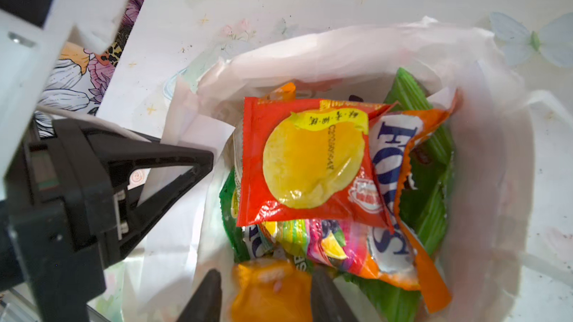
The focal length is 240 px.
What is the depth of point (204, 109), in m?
0.162
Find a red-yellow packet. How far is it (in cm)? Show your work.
Pixel: (306, 176)
Edges: (243, 161), (371, 164)
Apparent span = √((371 − 243)² + (164 − 161)²) = 128 px
Actual span ≈ 7.7 cm
Depth = focal length × actual span / apparent span = 240 × 7.7 / 128 = 14.4 cm
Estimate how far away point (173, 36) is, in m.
0.551
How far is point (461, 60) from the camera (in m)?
0.133
